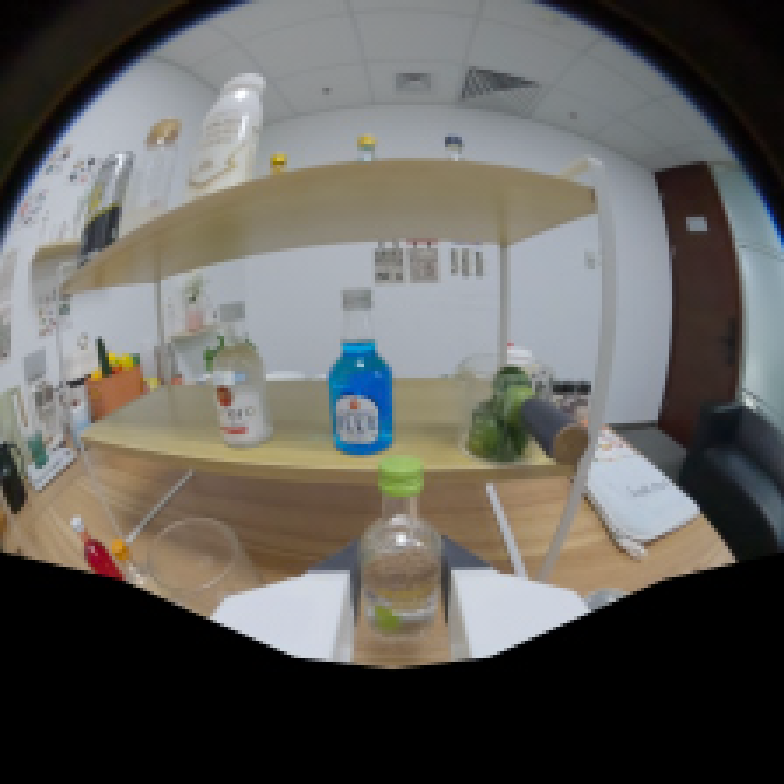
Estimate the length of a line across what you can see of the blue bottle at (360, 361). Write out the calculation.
Actual span ≈ 9.6 cm
Endpoints: (360, 292), (360, 453)
Span in the image = 453 − 292 = 161 px
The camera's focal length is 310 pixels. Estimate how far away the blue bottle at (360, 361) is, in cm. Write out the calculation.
Depth = focal length × actual span / span in the image = 310 × 9.6 / 161 = 18.5 cm
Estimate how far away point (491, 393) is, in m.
0.159
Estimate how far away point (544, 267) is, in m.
1.781
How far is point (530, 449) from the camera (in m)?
0.170
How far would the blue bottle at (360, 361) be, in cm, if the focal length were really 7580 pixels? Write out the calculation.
Depth = focal length × actual span / span in the image = 7580 × 9.6 / 161 = 452.0 cm
